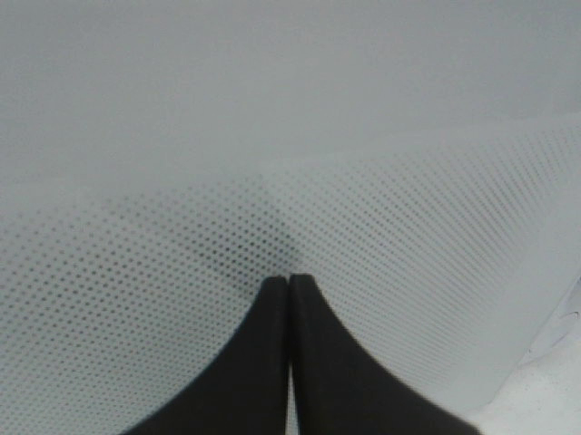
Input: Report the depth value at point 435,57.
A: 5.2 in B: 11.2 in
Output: A: 5.2 in
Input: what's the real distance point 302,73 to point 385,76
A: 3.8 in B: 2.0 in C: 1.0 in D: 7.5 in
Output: C: 1.0 in
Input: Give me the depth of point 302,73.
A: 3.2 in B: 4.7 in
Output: B: 4.7 in
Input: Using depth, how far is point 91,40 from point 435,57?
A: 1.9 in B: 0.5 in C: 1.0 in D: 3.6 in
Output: D: 3.6 in
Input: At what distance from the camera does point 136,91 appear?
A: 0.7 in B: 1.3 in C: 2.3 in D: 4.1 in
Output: D: 4.1 in
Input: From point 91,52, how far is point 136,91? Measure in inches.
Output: 0.5 in
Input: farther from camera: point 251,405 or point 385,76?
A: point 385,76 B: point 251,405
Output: A: point 385,76
